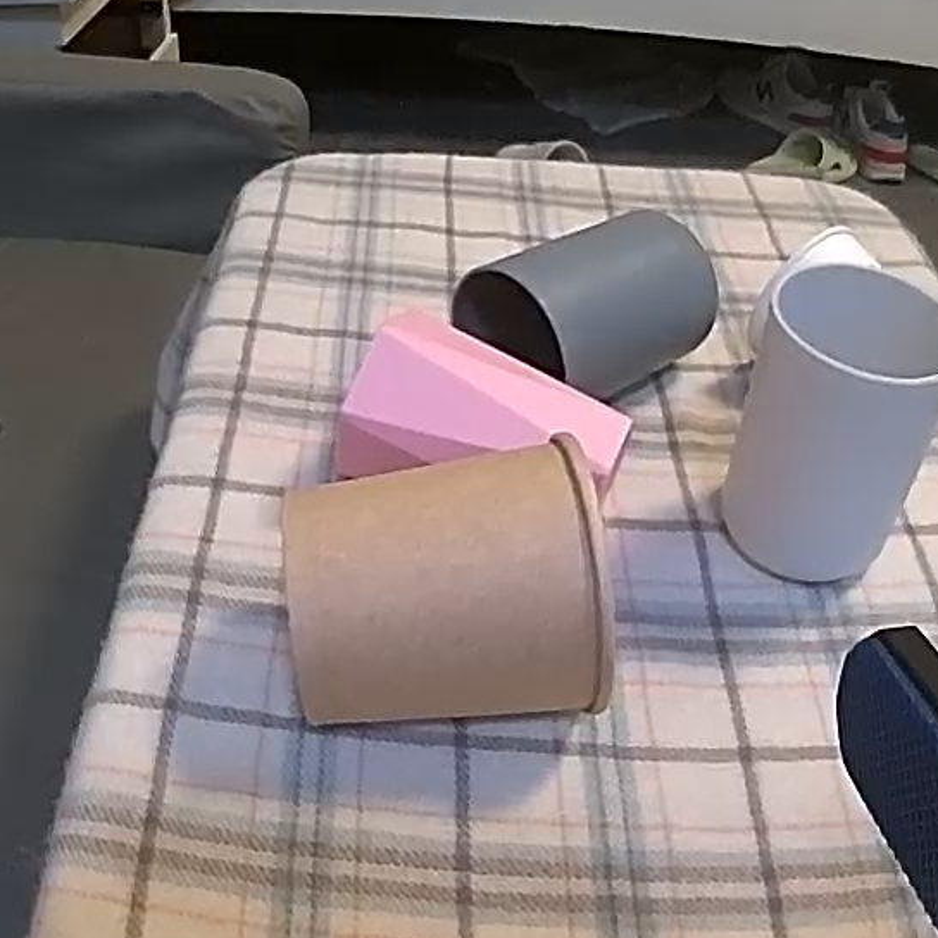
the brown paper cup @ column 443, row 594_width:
88 millimetres
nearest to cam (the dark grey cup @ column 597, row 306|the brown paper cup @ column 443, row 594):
the brown paper cup
